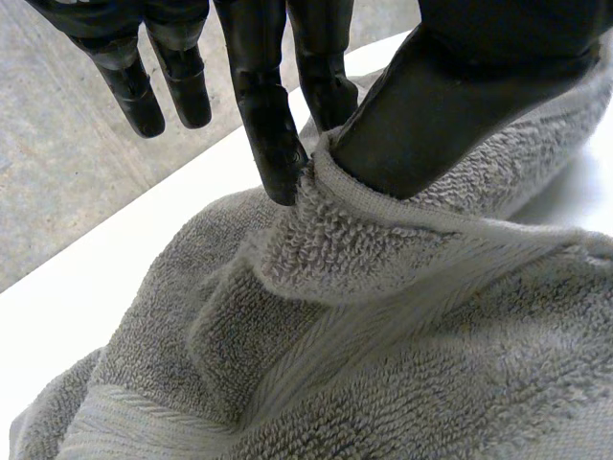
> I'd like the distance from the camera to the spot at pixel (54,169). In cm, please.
Approx. 58.7 centimeters.
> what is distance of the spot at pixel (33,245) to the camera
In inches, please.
Approx. 22.8 inches.
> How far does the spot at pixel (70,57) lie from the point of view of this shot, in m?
Approx. 0.586 meters.
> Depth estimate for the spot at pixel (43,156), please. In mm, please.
Approx. 577 millimeters.
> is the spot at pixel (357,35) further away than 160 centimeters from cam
No.
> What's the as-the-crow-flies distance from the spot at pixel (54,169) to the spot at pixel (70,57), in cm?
Approx. 17.7 centimeters.
